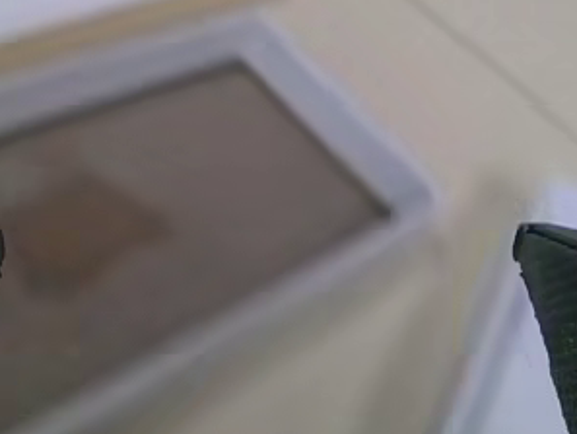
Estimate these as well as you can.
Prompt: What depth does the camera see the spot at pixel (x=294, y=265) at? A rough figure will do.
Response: 9 inches.

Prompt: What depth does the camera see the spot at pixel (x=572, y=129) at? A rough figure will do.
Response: 13 inches.

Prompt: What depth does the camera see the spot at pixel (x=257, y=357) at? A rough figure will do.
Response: 8 inches.

